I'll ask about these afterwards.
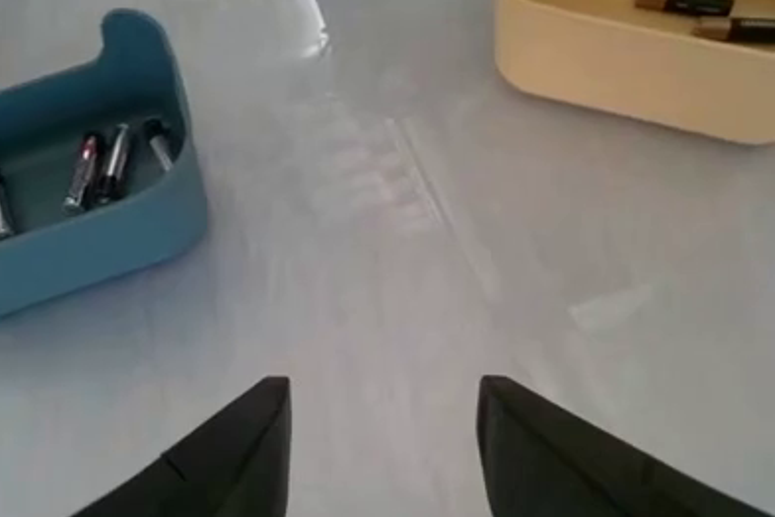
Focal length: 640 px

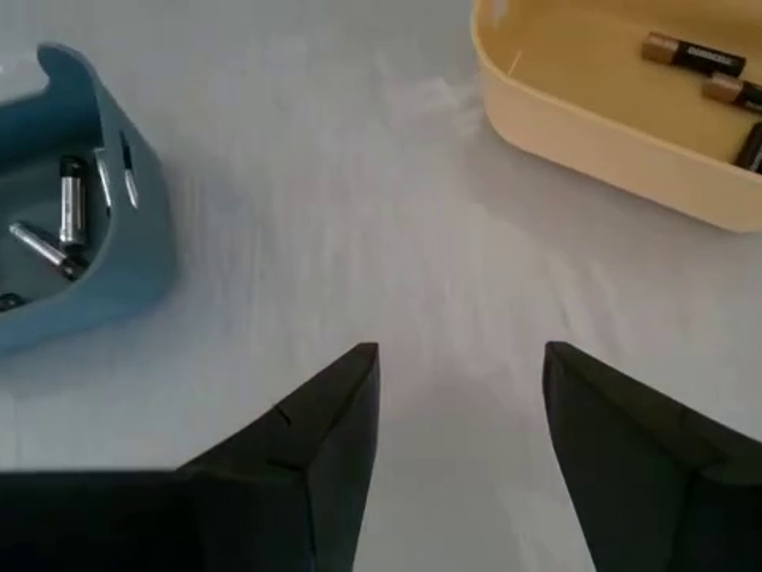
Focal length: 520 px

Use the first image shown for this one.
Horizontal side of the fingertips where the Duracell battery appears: right
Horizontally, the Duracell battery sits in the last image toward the right.
